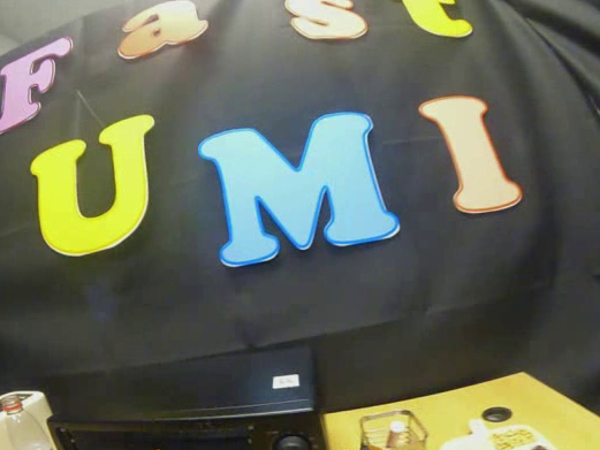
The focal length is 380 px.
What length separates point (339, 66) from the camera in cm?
74.3

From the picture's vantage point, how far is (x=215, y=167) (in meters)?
0.694

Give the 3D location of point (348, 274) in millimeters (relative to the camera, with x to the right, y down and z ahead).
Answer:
(87, 98, 652)

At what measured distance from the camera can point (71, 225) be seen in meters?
0.676

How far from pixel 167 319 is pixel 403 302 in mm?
445

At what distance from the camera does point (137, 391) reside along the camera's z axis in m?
0.386

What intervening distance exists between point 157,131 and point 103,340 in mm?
504

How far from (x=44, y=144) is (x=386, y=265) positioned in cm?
82.9

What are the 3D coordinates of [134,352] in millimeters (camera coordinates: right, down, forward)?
(-326, 275, 628)

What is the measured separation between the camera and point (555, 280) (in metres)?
0.643

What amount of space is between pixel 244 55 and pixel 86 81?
0.398 meters

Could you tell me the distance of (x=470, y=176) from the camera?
2.255 ft

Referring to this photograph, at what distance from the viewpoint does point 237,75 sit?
0.740 metres

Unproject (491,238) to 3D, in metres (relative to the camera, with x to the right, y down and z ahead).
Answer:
(0.378, 0.012, 0.663)

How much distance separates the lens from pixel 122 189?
27.09 inches

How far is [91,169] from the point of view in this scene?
702 mm

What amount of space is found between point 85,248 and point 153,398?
446 millimetres

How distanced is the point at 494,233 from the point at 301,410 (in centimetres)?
55.9
